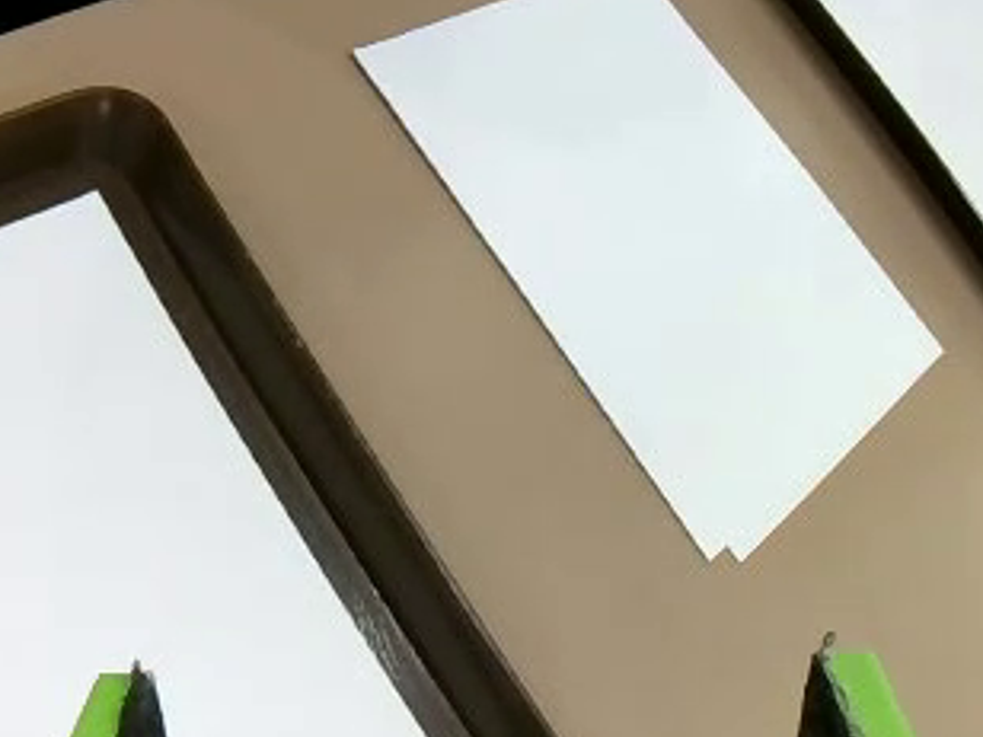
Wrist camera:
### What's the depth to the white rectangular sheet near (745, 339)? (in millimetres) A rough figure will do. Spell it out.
Five hundred seventy-two millimetres.

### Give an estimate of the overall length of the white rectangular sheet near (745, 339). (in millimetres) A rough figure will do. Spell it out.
Three hundred millimetres.

